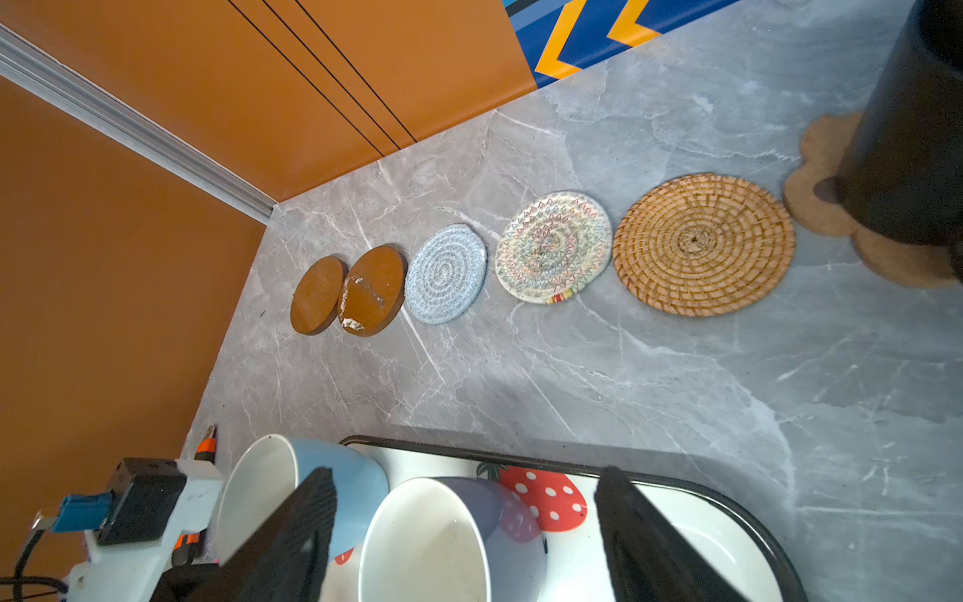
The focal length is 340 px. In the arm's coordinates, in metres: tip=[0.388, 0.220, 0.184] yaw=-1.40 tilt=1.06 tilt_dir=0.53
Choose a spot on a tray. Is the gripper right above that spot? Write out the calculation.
Tray: at (724, 532)
Spot straight below the gripper: (605, 482)
Gap right in the image ≈ 0.058 m
Gap up in the image ≈ -0.021 m
Image right, in the arm's axes = (cos(yaw), sin(yaw)) = (cos(-1.40), sin(-1.40)) = (0.170, -0.985)
Image up, in the arm's axes = (-sin(yaw), cos(yaw)) = (0.985, 0.170)
Move = gap right · image right + gap up · image up = 0.058 · (0.170, -0.985) + (-0.021) · (0.985, 0.170) = (-0.011, -0.061) m
Target = tip + move = (0.388, 0.220) + (-0.011, -0.061) = (0.377, 0.159) m
Length of the move = √((-0.011)² + (-0.061)²) = 0.062 m
Lined up (within 0.02 m)? 0.062 ≥ 0.02, so no
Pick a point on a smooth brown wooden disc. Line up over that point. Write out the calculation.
Smooth brown wooden disc: at (316, 297)
Spot straight below the gripper: (605, 482)
Gap right in the image ≈ -0.342 m
Gap up in the image ≈ 0.213 m
Image right, in the arm's axes = (cos(yaw), sin(yaw)) = (cos(-1.40), sin(-1.40)) = (0.170, -0.985)
Image up, in the arm's axes = (-sin(yaw), cos(yaw)) = (0.985, 0.170)
Move = gap right · image right + gap up · image up = -0.342 · (0.170, -0.985) + 0.213 · (0.985, 0.170) = (0.152, 0.373) m
Target = tip + move = (0.388, 0.220) + (0.152, 0.373) = (0.540, 0.593) m
Length of the move = √(0.152² + 0.373²) = 0.403 m
Lined up already (within 0.02 m)? 0.403 ≥ 0.02, so no
